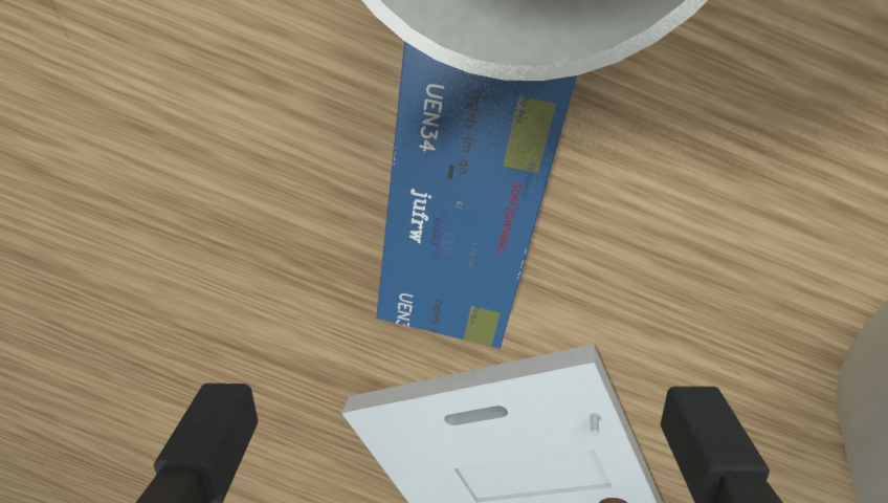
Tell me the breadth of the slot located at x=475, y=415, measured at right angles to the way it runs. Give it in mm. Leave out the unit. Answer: 9
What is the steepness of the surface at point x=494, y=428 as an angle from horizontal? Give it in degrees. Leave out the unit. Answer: 0
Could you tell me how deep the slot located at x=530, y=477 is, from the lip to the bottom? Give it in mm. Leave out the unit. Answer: 3
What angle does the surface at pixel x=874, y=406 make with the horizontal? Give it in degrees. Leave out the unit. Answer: 80
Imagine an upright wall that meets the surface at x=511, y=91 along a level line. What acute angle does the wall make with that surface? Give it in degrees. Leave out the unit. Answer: 90
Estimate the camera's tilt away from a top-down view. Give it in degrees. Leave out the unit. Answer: 35
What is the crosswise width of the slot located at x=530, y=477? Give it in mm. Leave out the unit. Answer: 34
